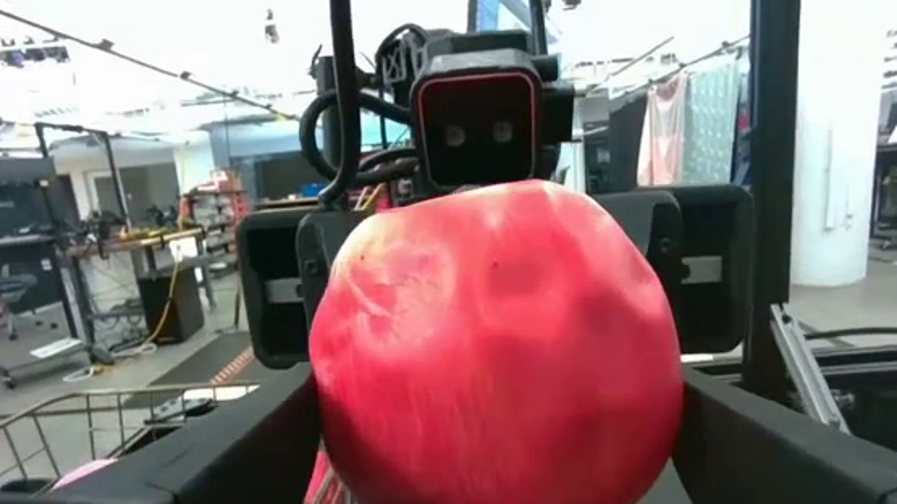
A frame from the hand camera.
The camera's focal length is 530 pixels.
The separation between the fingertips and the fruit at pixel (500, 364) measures 1.1in.
